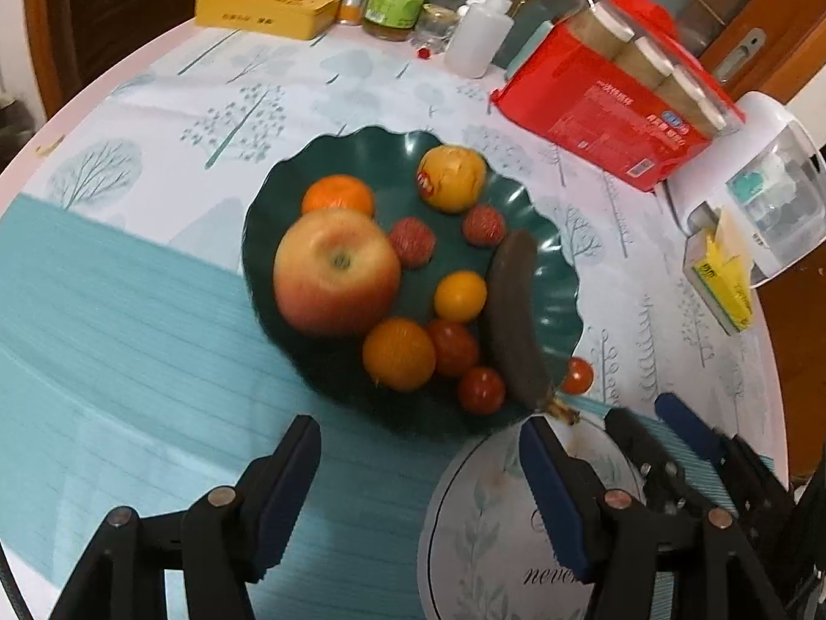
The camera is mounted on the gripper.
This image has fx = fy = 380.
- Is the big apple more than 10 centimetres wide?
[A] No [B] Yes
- [A] No
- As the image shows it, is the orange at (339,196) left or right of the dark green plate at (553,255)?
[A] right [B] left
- [B] left
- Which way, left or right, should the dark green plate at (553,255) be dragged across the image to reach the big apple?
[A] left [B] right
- [A] left
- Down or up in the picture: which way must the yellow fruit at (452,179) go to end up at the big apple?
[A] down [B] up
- [A] down
